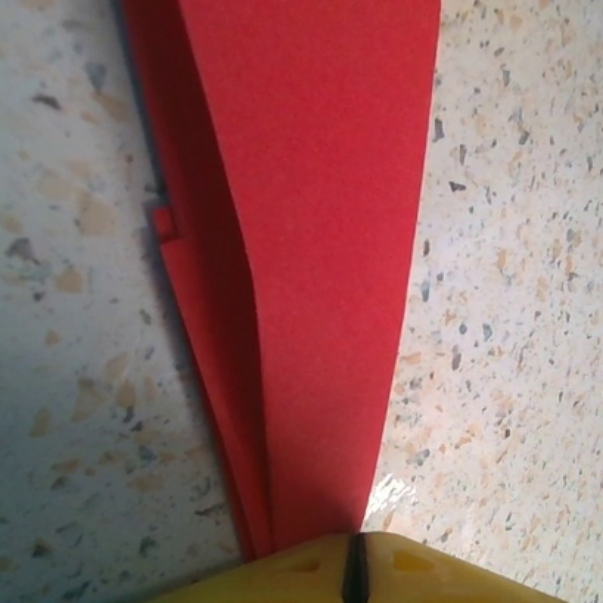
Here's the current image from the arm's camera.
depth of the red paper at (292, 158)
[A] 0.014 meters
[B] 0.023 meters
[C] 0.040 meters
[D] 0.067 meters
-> [D] 0.067 meters
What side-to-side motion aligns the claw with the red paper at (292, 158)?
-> Left by 0.008 meters.
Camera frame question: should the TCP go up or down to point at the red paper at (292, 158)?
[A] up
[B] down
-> [A] up
